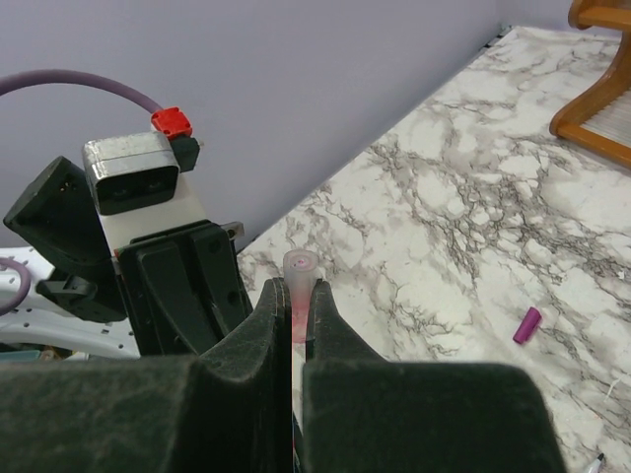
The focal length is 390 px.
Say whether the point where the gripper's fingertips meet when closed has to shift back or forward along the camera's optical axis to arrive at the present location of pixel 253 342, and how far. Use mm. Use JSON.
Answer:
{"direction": "back", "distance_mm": 63}

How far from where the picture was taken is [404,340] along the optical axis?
486 millimetres

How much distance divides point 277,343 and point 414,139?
2.175 ft

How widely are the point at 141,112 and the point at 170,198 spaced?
45.9 cm

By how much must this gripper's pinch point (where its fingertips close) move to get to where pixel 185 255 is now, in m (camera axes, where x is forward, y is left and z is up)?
(0.072, 0.070, 0.010)

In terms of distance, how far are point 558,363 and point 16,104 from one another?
2.448 ft

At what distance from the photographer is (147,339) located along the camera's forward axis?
9.18 inches

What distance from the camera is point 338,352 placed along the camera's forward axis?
3.12 inches

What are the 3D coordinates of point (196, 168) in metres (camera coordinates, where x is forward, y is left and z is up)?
(0.685, 0.216, 0.125)

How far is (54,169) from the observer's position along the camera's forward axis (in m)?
0.247

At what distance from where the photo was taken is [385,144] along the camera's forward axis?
727mm

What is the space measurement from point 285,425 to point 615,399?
1.341 feet

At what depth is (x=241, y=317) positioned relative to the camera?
8.94 inches

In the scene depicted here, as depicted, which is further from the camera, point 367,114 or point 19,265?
point 367,114

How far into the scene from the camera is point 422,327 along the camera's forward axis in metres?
0.483

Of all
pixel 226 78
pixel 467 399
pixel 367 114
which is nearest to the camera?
pixel 467 399

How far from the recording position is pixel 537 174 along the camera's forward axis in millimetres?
522

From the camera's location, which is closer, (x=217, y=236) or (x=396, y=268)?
(x=217, y=236)

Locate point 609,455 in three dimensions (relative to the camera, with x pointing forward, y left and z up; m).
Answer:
(0.329, -0.251, -0.186)

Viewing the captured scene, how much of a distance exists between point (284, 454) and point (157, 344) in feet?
0.612

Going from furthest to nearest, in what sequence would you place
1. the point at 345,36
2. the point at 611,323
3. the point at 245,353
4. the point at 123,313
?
the point at 345,36, the point at 611,323, the point at 123,313, the point at 245,353

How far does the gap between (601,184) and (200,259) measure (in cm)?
48.8

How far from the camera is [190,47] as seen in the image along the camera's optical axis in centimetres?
58.2

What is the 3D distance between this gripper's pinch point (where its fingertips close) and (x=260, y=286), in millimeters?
545

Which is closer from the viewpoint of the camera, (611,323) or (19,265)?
(19,265)

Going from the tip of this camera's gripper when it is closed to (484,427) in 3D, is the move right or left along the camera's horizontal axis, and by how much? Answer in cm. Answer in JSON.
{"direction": "right", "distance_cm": 1.9}

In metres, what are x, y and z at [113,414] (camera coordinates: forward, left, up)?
(0.031, 0.017, -0.014)
